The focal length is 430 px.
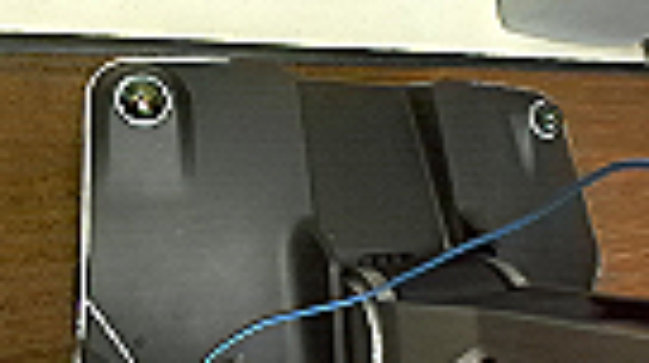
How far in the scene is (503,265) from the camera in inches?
17.94

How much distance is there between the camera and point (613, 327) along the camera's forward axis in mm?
234

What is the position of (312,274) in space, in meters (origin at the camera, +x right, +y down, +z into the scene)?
(-0.012, 0.094, 0.434)

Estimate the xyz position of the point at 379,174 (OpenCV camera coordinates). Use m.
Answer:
(0.069, -0.009, 0.559)

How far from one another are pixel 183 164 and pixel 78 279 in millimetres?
147

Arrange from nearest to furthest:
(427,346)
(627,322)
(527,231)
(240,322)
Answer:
(627,322) < (427,346) < (240,322) < (527,231)

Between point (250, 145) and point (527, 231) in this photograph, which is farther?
point (527, 231)

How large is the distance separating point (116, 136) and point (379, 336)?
1.027 ft

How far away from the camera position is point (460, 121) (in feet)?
1.936

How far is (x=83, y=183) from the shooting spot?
404mm

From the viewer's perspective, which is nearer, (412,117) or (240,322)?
(240,322)

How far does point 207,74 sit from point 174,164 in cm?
11.1

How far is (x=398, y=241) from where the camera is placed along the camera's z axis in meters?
0.534

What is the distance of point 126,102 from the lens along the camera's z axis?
0.424 metres

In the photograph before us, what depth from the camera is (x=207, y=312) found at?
0.402 m

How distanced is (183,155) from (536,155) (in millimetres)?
481

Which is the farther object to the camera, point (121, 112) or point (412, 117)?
point (412, 117)

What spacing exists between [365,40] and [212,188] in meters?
0.547

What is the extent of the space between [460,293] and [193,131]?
1.012 feet

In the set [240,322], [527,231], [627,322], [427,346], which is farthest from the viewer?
[527,231]

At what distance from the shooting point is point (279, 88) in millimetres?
501

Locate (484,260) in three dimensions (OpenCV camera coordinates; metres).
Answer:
(0.166, 0.083, 0.461)

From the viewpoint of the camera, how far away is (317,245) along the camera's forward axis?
450 mm
